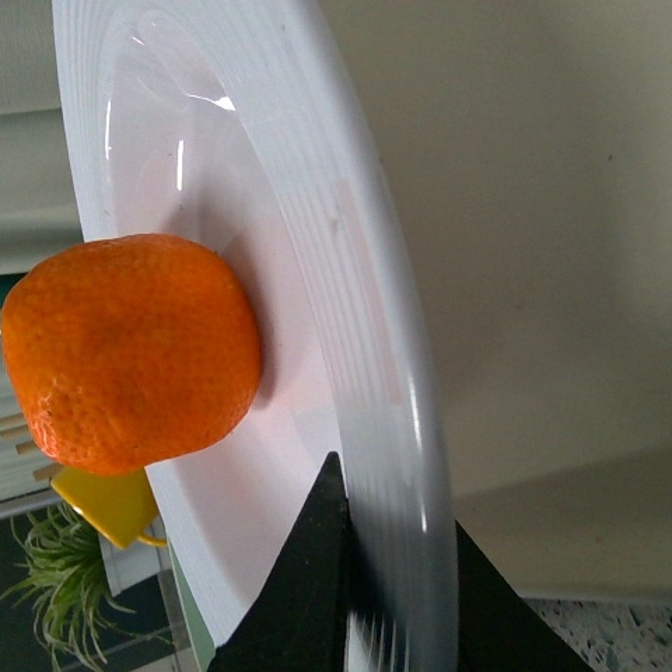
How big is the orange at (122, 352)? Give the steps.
True size ≈ 6.2 cm
Opposite edges: (13, 386), (252, 312)
Size in pixels = sqrt((252 - 13)^2 + (386 - 312)^2) = 250 px
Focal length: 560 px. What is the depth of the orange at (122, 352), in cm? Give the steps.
Depth = focal length * true size / size in pixels = 560 * 6.2 / 250 = 13.9 cm
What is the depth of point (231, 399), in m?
0.150
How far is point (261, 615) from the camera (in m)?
0.063
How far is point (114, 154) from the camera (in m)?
0.177
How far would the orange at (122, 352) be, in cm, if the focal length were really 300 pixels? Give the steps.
Depth = focal length * true size / size in pixels = 300 * 6.2 / 250 = 7.4 cm
